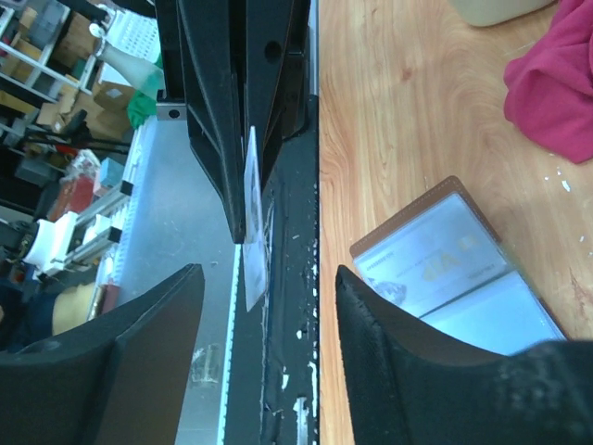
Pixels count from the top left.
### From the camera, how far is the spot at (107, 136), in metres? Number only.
3.506

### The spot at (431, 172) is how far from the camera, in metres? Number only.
0.345

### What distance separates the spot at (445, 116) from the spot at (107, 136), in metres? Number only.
3.709

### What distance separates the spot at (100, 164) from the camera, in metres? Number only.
3.621

